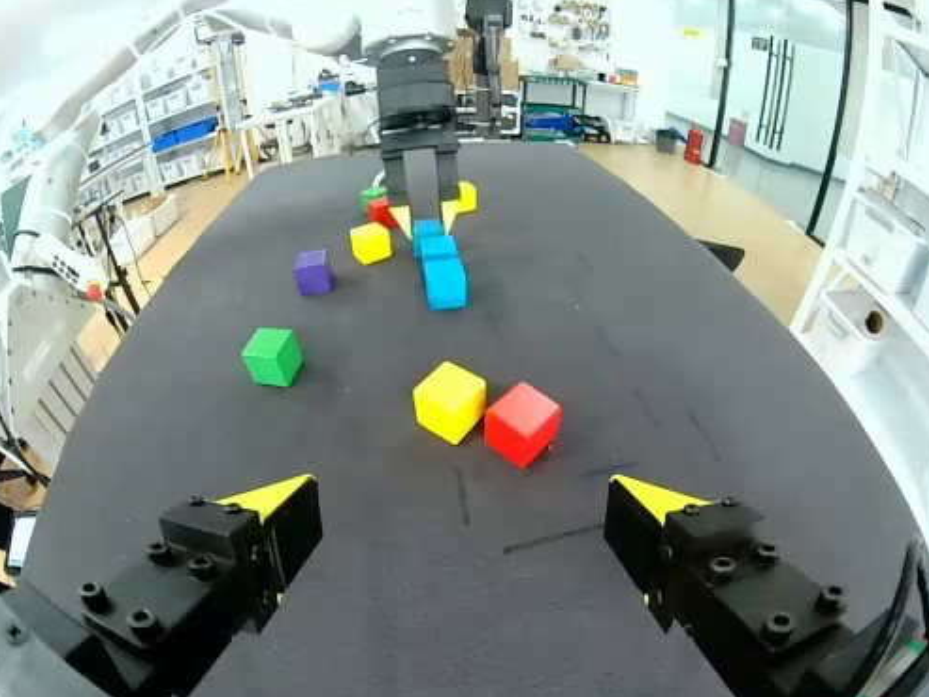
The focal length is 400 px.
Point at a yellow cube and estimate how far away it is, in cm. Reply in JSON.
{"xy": [449, 400], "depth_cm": 21.5}
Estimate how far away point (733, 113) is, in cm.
326.4
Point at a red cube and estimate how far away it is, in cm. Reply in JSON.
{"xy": [522, 422], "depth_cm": 20.3}
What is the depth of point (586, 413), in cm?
24.6
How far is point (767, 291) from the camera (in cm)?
185.4
